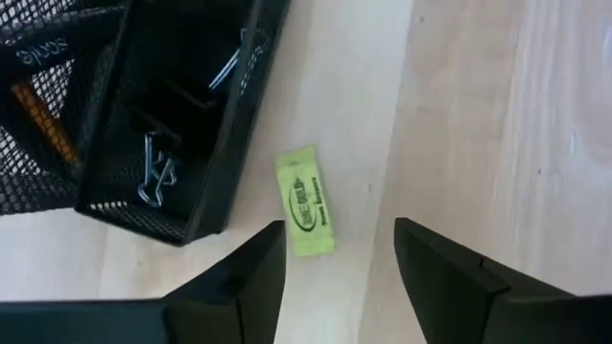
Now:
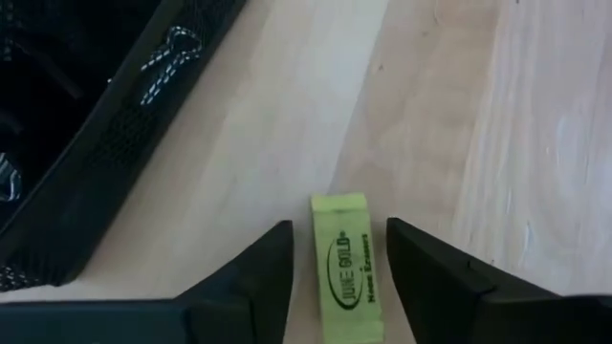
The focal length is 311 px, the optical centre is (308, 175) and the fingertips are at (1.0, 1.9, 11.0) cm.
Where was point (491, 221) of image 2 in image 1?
[537, 137]
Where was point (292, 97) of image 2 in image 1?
[349, 64]
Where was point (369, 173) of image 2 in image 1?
[423, 115]
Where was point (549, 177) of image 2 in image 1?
[595, 87]
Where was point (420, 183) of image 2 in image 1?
[468, 117]
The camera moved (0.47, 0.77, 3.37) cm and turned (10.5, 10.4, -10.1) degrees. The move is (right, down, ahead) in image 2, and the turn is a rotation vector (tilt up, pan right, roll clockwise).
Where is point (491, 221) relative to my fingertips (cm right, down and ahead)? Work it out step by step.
Match in image 1: (537, 137)
Lens distortion: small
Corrected for the turn = (537, 137) rotated by (-10.5, -10.4, 10.1) degrees = (459, 227)
Shift in x = 459 − 491 = -32 px
Pixels from centre = 459 − 308 = 151 px
Depth = (focal length × move right − pixels from centre × move ahead) / shift = (311 × 0.47 − 151 × 3.37) / (-32) = (146.17 − 508.87) / (-32) = -362.7 / (-32) = 11.3 cm
Right of the camera = (x − centre x) × depth / focal length = (491 − 308) × 11.3 / 311 = 6.6 cm
Down from the camera = (y − centre y) × depth / focal length = (221 − 175) × 11.3 / 311 = 1.7 cm
Offset = (right, down, depth) − fingertips = (6.6, 1.7, 11.3) − (1.0, 1.9, 11.0) = (5.6, -0.2, 0.3) cm
Between the fingers? no
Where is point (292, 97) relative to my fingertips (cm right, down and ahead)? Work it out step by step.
Match in image 1: (349, 64)
Lens distortion: small
Corrected for the turn = (349, 64) rotated by (-10.5, -10.4, 10.1) degrees = (305, 129)
Shift in y = 129 − 97 = 32 px
Pixels from centre = 129 − 175 = -46 px
Depth = (focal length × move down − pixels from centre × move ahead) / shift = (311 × 0.77 − (-46) × 3.37) / 32 = (239.47 − (-155.02)) / 32 = 394.49 / 32 = 12.3 cm
Right of the camera = (x − centre x) × depth / focal length = (292 − 308) × 12.3 / 311 = -0.6 cm
Down from the camera = (y − centre y) × depth / focal length = (97 − 175) × 12.3 / 311 = -3.1 cm
Offset = (right, down, depth) − fingertips = (-0.6, -3.1, 12.3) − (1.0, 1.9, 11.0) = (-1.6, -5.0, 1.3) cm
Between the fingers? no
